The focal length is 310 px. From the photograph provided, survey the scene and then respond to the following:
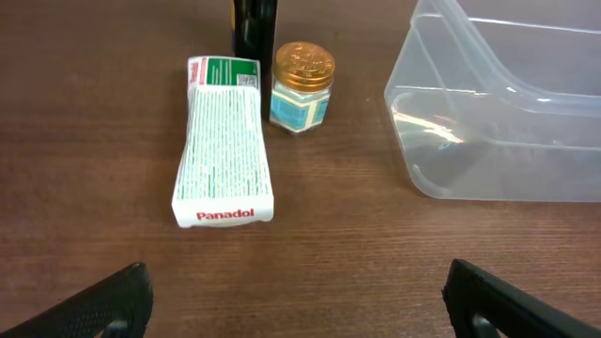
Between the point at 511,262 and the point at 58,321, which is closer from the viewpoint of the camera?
the point at 58,321

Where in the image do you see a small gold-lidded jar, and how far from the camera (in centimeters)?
(300, 86), 18.8 centimeters

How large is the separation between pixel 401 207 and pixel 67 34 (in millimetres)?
301

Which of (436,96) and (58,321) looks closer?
(58,321)

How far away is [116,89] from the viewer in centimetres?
22.5

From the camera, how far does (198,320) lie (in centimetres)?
14.8

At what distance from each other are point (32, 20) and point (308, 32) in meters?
0.240

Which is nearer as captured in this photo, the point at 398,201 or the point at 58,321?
the point at 58,321

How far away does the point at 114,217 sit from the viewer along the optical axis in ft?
0.558

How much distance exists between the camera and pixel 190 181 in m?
0.154

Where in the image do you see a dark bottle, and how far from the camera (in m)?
(254, 27), 0.215 m

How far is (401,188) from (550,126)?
91 mm

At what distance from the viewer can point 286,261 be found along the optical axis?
0.559ft

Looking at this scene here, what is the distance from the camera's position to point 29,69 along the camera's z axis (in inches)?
8.80

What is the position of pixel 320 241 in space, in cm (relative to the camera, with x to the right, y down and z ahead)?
(1.1, 4.2, 18.0)

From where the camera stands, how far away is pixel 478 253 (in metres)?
0.191

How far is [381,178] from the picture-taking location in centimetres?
21.3

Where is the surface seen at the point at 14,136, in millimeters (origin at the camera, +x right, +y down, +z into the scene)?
(-180, -21, 190)

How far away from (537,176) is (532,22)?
0.404ft
